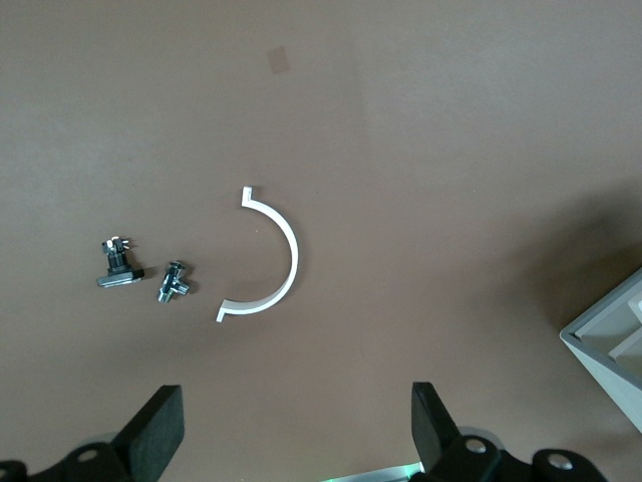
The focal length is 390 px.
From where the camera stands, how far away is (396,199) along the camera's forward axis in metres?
0.54

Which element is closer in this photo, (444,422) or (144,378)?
(444,422)

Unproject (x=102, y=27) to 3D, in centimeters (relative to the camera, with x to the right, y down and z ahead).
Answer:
(-27.9, -27.4, 48.6)

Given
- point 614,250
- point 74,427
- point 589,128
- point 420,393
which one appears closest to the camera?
point 420,393

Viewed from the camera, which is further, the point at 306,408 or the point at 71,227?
the point at 306,408

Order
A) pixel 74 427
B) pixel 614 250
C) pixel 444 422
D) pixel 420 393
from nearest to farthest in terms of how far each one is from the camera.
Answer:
pixel 444 422, pixel 420 393, pixel 614 250, pixel 74 427

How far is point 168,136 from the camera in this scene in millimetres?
516

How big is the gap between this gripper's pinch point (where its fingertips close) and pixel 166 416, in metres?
0.05

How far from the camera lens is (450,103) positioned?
51.8cm

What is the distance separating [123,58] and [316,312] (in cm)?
42.6

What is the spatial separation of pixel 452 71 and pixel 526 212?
221 mm

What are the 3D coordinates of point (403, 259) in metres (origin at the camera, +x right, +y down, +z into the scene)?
(0.115, 0.020, 0.563)

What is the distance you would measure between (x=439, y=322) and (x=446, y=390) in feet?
0.38

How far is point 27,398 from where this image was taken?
1.939 ft

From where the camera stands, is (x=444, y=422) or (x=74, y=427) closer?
(x=444, y=422)

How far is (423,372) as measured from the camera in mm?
602

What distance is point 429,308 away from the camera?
0.58m

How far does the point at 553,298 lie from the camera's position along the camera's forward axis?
1.907ft

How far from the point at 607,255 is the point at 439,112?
33.0cm

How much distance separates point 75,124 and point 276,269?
32.9cm

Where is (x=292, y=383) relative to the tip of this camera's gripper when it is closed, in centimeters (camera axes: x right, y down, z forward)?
(-3.9, 15.0, 43.6)

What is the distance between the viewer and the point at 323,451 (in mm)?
628

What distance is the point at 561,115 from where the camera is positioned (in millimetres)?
525

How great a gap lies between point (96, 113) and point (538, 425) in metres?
0.81

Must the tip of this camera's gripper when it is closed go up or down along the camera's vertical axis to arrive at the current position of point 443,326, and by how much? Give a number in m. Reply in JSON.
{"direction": "down", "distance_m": 0.061}

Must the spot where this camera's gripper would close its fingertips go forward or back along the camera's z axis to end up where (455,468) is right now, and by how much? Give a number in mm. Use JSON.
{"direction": "back", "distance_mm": 68}

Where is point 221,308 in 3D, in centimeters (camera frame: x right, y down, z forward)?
(-14.6, 9.0, 55.0)
